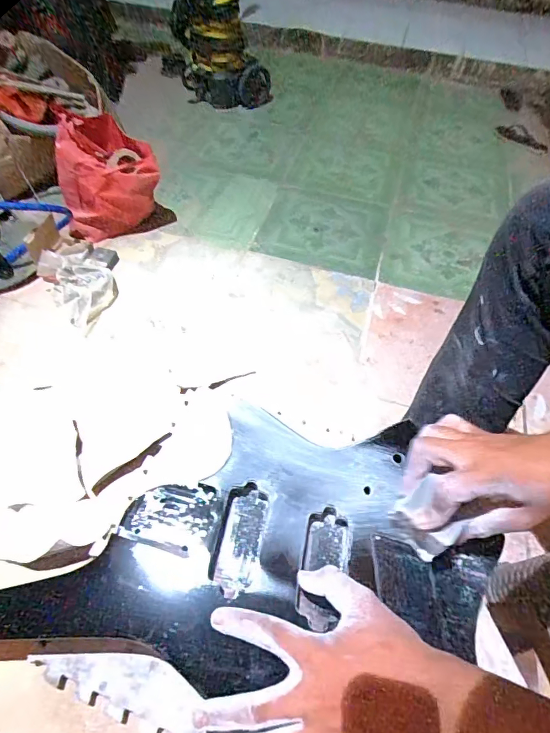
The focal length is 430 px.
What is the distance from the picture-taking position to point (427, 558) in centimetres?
37.2

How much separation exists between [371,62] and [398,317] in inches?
57.58

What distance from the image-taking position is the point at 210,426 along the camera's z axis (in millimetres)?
451

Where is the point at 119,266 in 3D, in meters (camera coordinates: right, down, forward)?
(-0.430, -0.276, 1.184)

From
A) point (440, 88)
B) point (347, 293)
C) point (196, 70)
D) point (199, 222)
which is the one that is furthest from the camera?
point (440, 88)

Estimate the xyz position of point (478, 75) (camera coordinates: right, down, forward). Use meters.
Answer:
(0.954, -1.364, 2.016)

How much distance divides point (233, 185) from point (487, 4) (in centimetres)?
179.8

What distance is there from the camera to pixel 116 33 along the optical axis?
190.7cm

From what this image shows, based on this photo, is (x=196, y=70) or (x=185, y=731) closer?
(x=185, y=731)

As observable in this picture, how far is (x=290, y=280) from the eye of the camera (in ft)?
3.936

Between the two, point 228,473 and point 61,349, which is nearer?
point 228,473

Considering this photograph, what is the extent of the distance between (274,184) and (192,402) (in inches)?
46.35

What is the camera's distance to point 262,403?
1002mm

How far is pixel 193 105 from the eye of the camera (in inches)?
67.40

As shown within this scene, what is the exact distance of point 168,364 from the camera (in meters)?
1.053

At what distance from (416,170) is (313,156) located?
0.399 m

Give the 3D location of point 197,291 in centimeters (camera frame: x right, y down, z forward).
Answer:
(-21.2, -20.6, 117.5)

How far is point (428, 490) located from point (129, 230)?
1.165 meters

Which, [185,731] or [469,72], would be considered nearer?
[185,731]

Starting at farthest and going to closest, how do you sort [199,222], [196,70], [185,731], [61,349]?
1. [196,70]
2. [199,222]
3. [61,349]
4. [185,731]

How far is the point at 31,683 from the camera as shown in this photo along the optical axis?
35.7 centimetres

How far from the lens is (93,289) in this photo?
1063 mm

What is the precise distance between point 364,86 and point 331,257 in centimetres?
100.2
